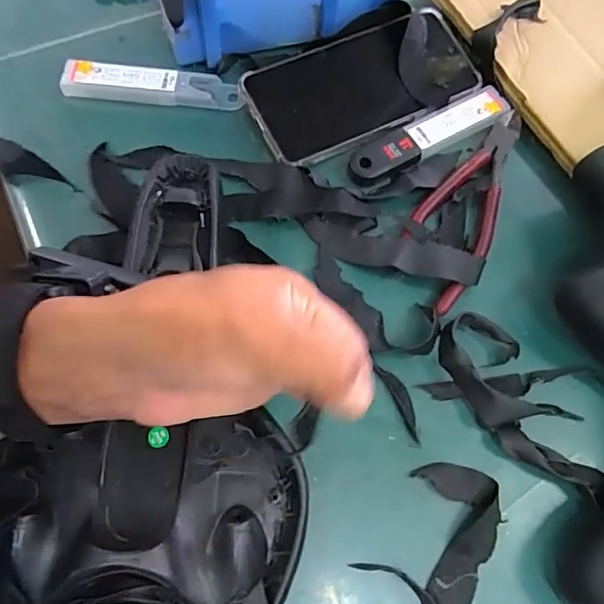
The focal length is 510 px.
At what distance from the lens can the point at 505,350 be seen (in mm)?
310

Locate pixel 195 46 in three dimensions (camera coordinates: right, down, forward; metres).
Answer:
(-0.079, -0.191, 0.383)

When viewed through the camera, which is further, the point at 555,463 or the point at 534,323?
the point at 534,323

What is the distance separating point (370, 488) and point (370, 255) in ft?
0.456

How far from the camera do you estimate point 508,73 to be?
37.2 cm

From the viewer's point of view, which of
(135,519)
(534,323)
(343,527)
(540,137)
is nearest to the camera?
(135,519)

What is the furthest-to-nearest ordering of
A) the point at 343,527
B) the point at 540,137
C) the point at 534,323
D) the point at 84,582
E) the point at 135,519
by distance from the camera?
the point at 540,137, the point at 534,323, the point at 343,527, the point at 135,519, the point at 84,582

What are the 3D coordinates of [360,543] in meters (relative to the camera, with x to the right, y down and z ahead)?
(0.031, 0.128, 0.272)

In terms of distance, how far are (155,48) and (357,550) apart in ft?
1.207

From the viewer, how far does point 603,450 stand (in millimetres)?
295

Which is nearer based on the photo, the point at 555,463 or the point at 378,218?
the point at 555,463

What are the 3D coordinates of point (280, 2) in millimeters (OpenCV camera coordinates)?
(-15, -210, 360)

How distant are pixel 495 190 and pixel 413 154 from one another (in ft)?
0.197

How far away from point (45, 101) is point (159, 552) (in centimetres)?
32.4

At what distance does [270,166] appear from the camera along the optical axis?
34.9 cm

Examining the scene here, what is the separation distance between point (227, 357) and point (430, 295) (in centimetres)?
18.2

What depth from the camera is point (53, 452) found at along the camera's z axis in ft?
0.788

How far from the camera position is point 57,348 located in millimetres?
187

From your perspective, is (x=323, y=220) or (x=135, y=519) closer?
(x=135, y=519)

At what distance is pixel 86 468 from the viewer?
243 mm

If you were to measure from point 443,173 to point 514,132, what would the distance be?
0.210ft

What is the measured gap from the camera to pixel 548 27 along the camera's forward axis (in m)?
0.398

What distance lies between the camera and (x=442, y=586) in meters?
0.264
